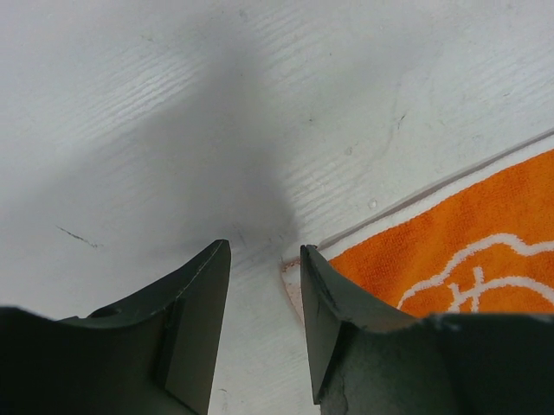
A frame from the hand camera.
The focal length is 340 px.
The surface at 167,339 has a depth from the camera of seven centimetres.
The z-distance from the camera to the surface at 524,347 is three centimetres.
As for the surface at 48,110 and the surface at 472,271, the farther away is the surface at 472,271.
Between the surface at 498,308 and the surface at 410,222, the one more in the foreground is the surface at 410,222.
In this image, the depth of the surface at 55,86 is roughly twelve centimetres.
